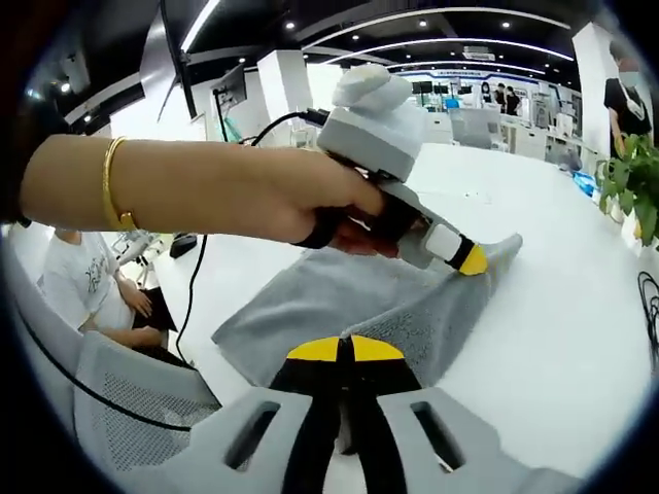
In camera coordinates, the grey towel at pixel (350, 304) has a depth of 27.1cm.
The spot at (449, 362) and the grey towel at pixel (350, 304) sit about 14.3cm from each other.
The estimated depth of the spot at (350, 274) from the camera is 31.7cm.
Of the spot at (449, 362) and the spot at (389, 267), the one farther from the camera is the spot at (389, 267).
The spot at (389, 267) and the spot at (417, 64) sit about 760.3cm from each other.
The distance between the lens and the spot at (288, 106) is 402.6cm.
From the camera's viewpoint, the farther of the spot at (181, 114) and the spot at (245, 283) is the spot at (181, 114).
The estimated distance from the spot at (288, 106) to the spot at (181, 114) is 236.5cm.
